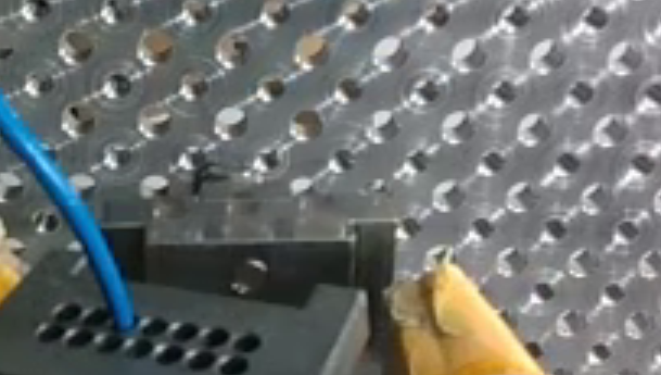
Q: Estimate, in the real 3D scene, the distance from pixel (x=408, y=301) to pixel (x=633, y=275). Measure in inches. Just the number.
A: 7.0
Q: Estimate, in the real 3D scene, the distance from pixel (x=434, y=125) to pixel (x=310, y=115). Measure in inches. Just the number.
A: 1.3
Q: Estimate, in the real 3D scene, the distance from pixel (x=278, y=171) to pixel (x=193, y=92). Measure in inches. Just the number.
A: 1.3
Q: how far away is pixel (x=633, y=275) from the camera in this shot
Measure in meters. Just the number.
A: 0.293
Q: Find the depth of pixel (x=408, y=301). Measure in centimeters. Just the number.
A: 13.3
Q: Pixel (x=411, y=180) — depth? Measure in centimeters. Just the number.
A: 27.1
